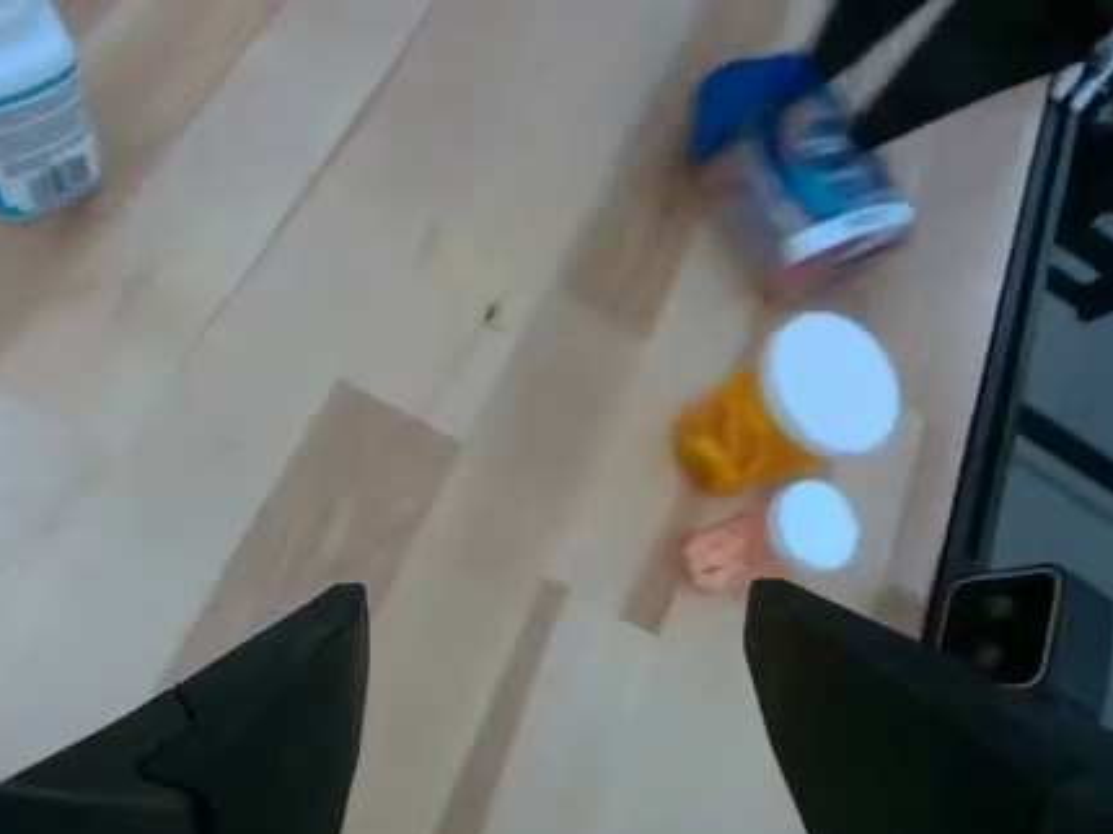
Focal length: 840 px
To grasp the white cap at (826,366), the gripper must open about 45 mm.
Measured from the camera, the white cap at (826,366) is 248 mm away.
